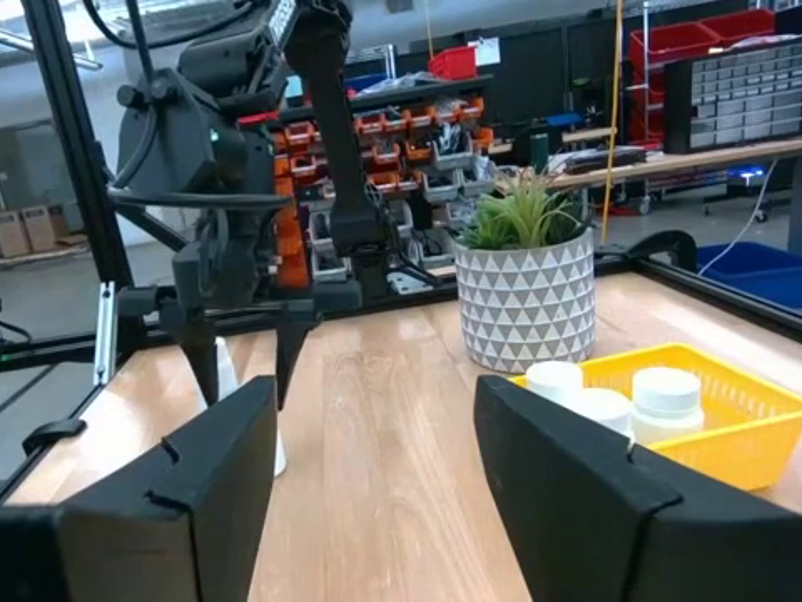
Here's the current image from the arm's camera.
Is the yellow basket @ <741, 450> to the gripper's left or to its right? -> right
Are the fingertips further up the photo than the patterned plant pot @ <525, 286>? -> no
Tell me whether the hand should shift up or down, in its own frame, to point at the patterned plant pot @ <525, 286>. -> down
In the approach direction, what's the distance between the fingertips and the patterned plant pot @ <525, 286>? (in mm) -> 376 mm
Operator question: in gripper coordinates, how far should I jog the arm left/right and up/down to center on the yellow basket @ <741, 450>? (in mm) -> 231 mm to the right; 133 mm down
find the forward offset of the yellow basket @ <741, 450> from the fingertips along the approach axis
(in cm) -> 16.5 cm
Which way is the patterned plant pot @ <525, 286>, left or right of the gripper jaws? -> right
